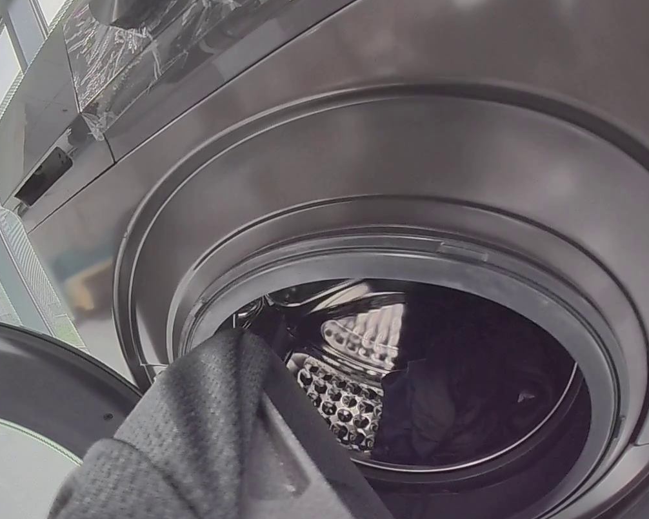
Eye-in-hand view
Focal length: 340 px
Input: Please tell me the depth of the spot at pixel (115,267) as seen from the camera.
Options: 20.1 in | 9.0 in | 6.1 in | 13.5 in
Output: 9.0 in
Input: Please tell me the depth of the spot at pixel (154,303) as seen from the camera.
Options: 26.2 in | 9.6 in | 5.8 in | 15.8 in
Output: 9.6 in
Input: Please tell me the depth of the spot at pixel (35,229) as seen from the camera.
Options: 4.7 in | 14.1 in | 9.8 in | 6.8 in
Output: 9.8 in
